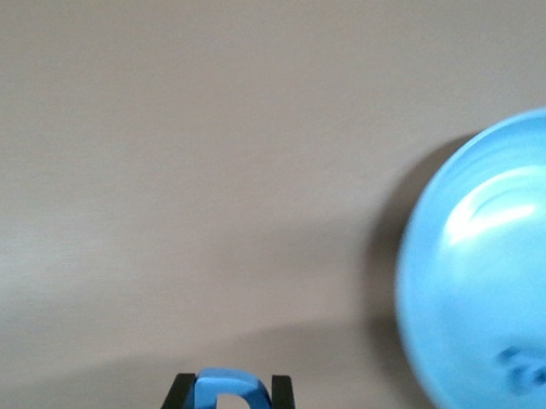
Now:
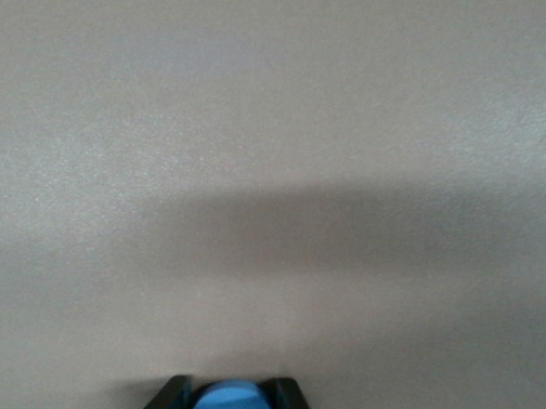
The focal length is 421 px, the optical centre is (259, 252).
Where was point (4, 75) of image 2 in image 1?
out of view
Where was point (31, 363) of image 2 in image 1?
out of view
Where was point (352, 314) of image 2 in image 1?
out of view
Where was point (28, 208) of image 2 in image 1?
out of view
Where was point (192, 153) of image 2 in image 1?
out of view
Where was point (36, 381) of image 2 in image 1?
out of view
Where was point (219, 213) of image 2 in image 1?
out of view
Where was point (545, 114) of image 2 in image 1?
out of view
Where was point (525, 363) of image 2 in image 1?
out of view
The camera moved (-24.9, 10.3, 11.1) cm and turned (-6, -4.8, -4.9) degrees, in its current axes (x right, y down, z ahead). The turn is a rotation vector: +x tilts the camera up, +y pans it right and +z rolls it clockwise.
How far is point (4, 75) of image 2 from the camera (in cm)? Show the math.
In image 1: out of view, so can't triangulate
Depth by eye ≈ 14.0 cm
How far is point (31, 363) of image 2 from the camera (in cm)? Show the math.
In image 1: out of view, so can't triangulate
Depth by eye ≈ 15.2 cm
